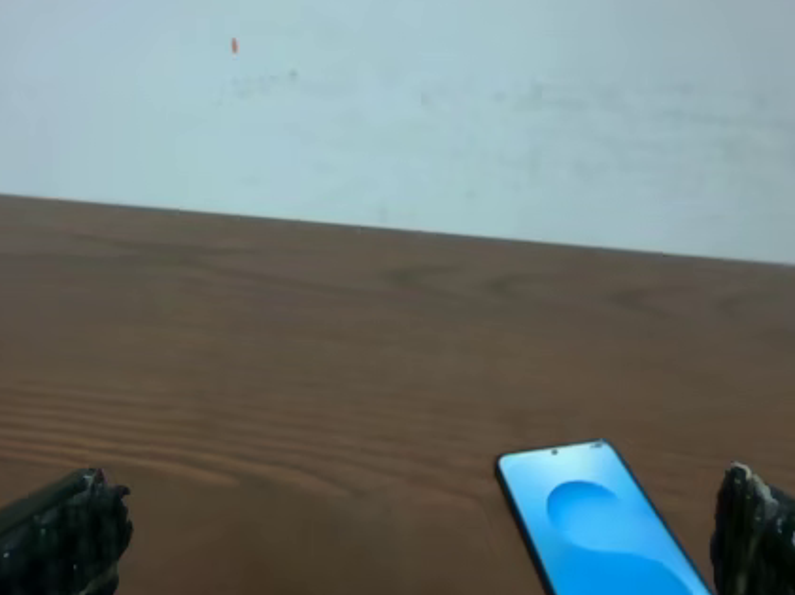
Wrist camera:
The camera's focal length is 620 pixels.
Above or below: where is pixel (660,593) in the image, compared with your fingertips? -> Below.
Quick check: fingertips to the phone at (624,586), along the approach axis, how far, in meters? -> 0.126 m.
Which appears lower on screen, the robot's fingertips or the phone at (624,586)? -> The phone at (624,586).
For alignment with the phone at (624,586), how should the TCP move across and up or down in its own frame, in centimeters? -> 9.3 cm right, 17.6 cm down.
